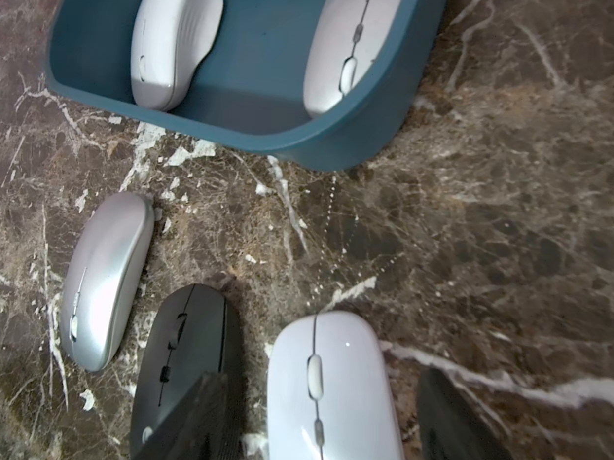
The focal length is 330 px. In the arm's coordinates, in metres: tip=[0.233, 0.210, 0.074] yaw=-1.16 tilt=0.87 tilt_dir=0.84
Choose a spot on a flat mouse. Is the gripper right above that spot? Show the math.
Flat mouse: pixel (331, 416)
Going straight down, the gripper lands at: (367, 369)
Offset right in the picture ≈ -0.015 m
Offset up in the picture ≈ -0.016 m
Picture right, in the arm's axes = (cos(yaw), sin(yaw)) = (cos(-1.16), sin(-1.16)) = (0.399, -0.917)
Picture up, in the arm's axes = (-sin(yaw), cos(yaw)) = (0.917, 0.399)
Move = offset right × picture right + offset up × picture up = -0.015 × (0.399, -0.917) + (-0.016) × (0.917, 0.399) = (-0.021, 0.007) m
Goal = tip + move = (0.233, 0.210) + (-0.021, 0.007) = (0.212, 0.217) m
Length of the move = √((-0.021)² + 0.007²) = 0.022 m
Lined up (within 0.02 m)? 0.022 ≥ 0.02, so no
